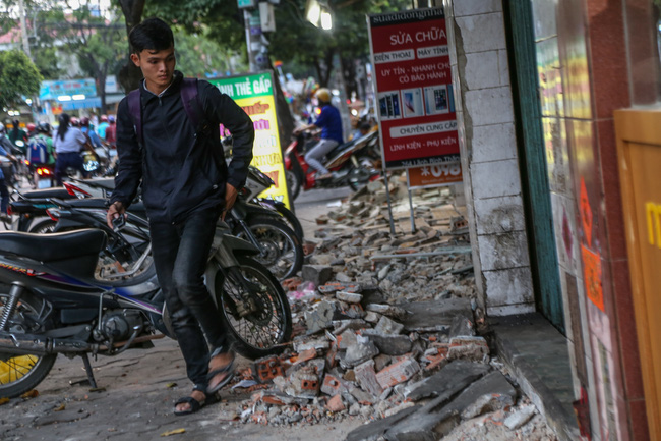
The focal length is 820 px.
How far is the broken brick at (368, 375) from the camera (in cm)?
459.4
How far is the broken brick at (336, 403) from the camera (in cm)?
445.3
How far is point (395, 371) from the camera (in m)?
4.566
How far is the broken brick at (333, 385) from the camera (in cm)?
465.6
